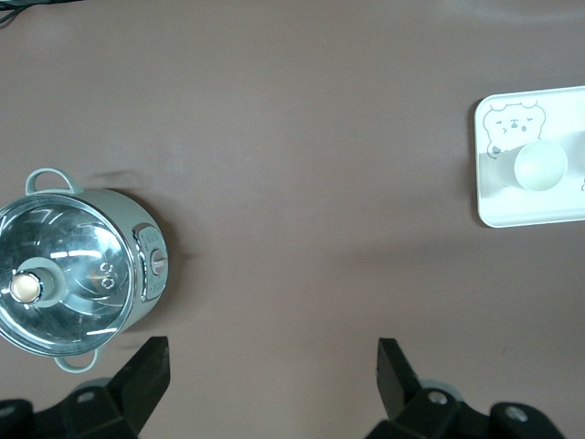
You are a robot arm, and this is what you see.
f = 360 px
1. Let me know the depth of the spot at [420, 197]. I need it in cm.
61.2
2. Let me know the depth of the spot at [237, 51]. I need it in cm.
59.5
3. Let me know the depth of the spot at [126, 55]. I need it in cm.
60.2
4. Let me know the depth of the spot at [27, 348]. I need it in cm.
52.5
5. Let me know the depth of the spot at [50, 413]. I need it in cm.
10.7
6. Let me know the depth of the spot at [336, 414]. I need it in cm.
66.1
